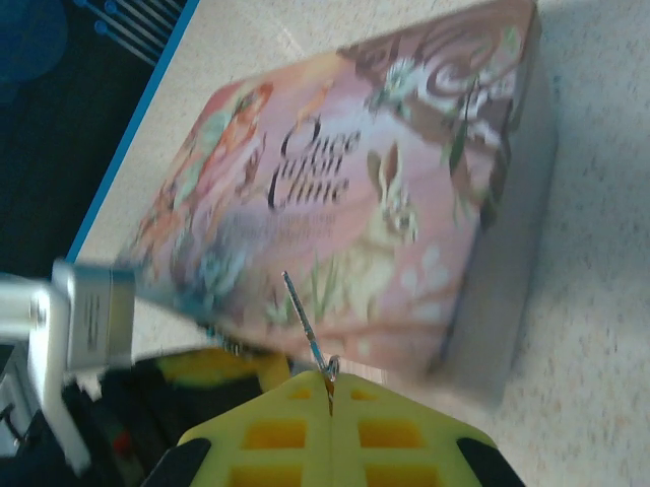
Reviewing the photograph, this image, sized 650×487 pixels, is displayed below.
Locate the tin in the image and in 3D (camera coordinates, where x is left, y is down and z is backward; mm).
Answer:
[355,193], at (-14, -25, -184)

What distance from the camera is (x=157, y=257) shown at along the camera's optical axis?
26.3 cm

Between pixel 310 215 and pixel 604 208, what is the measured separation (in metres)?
0.15

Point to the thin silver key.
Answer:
(305, 310)

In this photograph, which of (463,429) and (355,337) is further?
(355,337)

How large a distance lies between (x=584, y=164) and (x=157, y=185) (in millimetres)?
484

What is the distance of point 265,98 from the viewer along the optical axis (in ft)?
0.87

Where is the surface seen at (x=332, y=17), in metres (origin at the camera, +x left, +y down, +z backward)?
(-0.006, -0.235, -0.403)

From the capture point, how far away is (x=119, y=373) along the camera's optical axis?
19.4 centimetres

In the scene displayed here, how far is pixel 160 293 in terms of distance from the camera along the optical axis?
0.804ft

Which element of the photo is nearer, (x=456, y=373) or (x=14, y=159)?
(x=456, y=373)

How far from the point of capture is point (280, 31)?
1.505 feet

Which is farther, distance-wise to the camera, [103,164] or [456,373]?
[103,164]

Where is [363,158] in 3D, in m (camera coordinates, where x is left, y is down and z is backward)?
(-0.017, -0.042, -0.189)

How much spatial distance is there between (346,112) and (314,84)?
0.141ft

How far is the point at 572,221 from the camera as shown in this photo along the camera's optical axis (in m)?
0.21

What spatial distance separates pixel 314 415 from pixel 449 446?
0.02 m

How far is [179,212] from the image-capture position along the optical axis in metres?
0.27

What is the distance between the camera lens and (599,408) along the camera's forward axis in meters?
0.18
